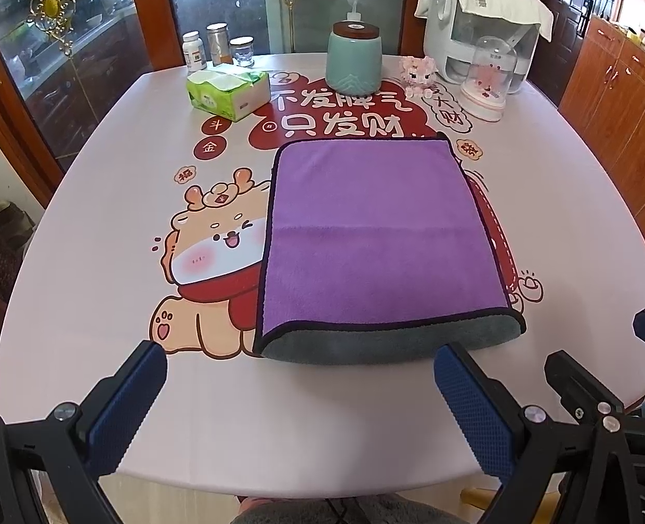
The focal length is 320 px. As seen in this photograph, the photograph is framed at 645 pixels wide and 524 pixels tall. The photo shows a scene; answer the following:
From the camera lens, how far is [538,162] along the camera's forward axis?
49.4cm

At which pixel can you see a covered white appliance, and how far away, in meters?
(481,21), 0.493 meters

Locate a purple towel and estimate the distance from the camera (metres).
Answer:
(377,234), 0.384 metres

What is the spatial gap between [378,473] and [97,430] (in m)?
0.268

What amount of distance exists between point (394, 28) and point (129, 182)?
76.4 cm

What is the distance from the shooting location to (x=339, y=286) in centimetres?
34.7

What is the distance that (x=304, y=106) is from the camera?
54.4cm

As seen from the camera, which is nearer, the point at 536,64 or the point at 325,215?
the point at 325,215

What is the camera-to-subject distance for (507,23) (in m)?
0.475

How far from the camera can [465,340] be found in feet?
0.999

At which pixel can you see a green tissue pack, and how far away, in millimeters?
(228, 94), 467 millimeters

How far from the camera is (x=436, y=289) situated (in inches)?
13.67

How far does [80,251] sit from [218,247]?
0.727ft

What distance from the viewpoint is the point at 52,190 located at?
1010mm

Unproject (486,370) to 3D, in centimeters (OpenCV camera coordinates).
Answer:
(17.9, 11.7, 30.0)

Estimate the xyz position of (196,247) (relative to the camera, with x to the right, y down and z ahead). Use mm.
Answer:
(-155, -17, 374)

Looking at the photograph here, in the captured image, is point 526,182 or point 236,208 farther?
point 526,182

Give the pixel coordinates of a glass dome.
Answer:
[489,81]

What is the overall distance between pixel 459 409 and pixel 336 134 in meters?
0.481

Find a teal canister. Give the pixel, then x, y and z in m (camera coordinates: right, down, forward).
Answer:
(354, 60), at (0.065, -0.365, 0.499)

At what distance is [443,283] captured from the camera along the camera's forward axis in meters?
0.352

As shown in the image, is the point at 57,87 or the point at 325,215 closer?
the point at 325,215

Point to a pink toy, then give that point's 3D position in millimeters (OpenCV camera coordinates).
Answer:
(416, 76), at (196, -368, 544)
